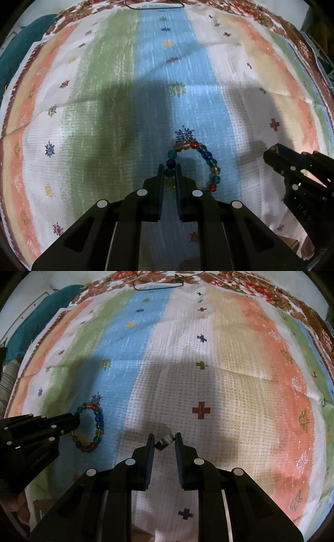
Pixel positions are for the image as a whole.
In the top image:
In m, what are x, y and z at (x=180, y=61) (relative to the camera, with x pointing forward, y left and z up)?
(0.164, -0.016, 0.111)

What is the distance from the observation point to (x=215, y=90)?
15.3 cm

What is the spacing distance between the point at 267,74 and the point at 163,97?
0.22 m

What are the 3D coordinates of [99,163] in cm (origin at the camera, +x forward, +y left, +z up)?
(12.3, 7.5, -2.8)

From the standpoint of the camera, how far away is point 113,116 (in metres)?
0.14

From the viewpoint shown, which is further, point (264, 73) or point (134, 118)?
point (264, 73)

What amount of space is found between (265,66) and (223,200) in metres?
0.27

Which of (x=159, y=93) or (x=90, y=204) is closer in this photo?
(x=90, y=204)

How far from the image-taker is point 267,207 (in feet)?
0.38

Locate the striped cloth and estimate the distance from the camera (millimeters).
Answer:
[117,87], 150 millimeters

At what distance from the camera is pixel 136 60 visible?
0.16m

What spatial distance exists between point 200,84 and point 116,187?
0.16m

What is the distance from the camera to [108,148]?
12.8 centimetres

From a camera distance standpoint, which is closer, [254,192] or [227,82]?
[254,192]

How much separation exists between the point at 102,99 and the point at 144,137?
0.256 feet

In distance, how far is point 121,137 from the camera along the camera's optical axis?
133 mm

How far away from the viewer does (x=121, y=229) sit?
0.04m

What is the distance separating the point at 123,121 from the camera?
0.451 ft
